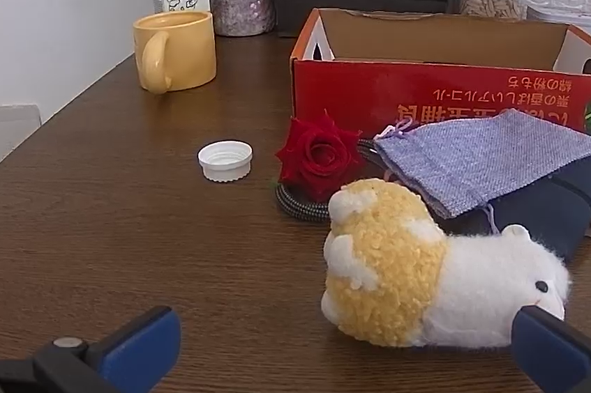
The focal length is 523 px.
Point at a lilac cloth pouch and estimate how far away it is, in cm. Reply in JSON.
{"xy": [481, 150], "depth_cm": 36.4}
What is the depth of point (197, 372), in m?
0.230
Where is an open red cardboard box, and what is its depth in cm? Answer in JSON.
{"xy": [460, 73], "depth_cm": 41.3}
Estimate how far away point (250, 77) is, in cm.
60.8
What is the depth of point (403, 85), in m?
0.421
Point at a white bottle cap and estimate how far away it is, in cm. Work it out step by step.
Location: (224, 159)
Edges: (198, 161), (252, 161)
Size in the image = 252 − 198 = 54 px
Actual size ≈ 4.1 cm
Distance from the camera = focal length × actual size / size in the image = 523 × 4.1 / 54 = 39.7 cm
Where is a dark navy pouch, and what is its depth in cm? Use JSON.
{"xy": [551, 197], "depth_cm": 30.4}
